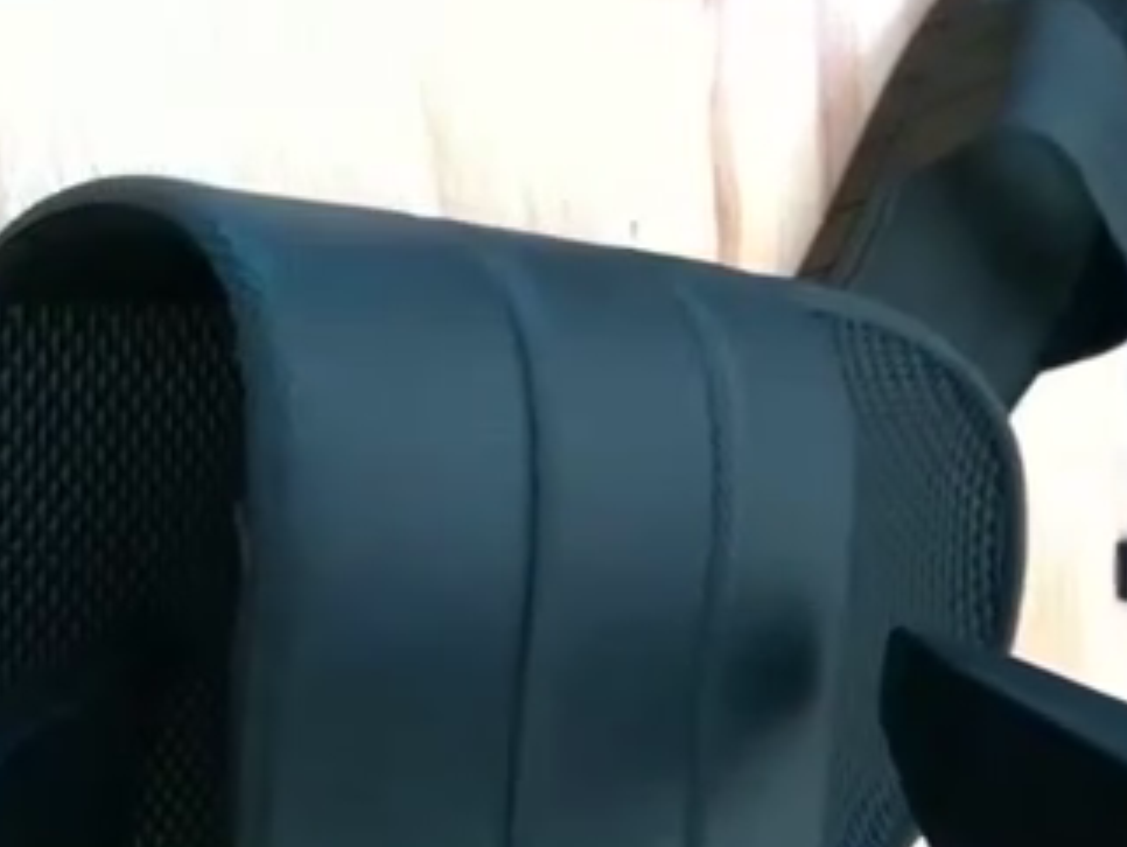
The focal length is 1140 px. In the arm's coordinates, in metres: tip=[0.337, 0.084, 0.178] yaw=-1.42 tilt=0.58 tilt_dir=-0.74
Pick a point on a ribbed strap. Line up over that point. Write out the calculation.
Ribbed strap: at (565, 635)
Spot straight below the gripper: (502, 668)
Offset right in the picture: about 0.000 m
Offset up in the picture: about 0.004 m
Picture right, in the arm's axes = (cos(yaw), sin(yaw)) = (cos(-1.42), sin(-1.42)) = (0.150, -0.989)
Picture up, in the arm's axes = (-sin(yaw), cos(yaw)) = (0.989, 0.150)
Move = offset right * picture right + offset up * picture up = 0.000 * (0.150, -0.989) + 0.004 * (0.989, 0.150) = (0.004, 0.001) m
New position = tip + move = (0.337, 0.084) + (0.004, 0.001) = (0.341, 0.085) m
Length of the move = sqrt(0.004^2 + 0.001^2) = 0.004 m
Lined up already (within 0.02 m)? 0.004 < 0.02, so yes
